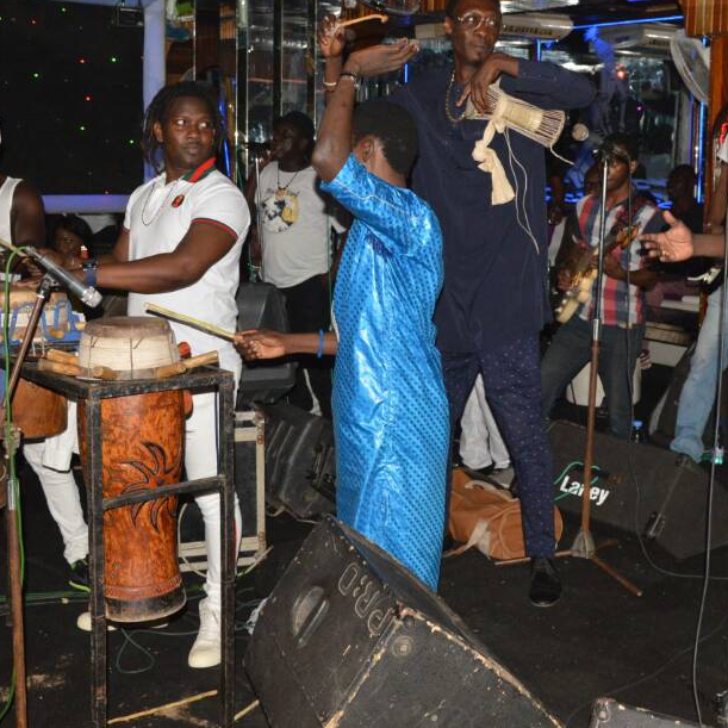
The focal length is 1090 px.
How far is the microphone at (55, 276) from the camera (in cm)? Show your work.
Edge pixels: (18, 247), (99, 305)
True size across the view ≈ 27.1 cm
Size in pixels = √((99 − 18)² + (305 − 247)²) = 100 px
Depth = focal length × true size ÷ size in pixels = 1090 × 27.1 ÷ 100 = 295.4 cm
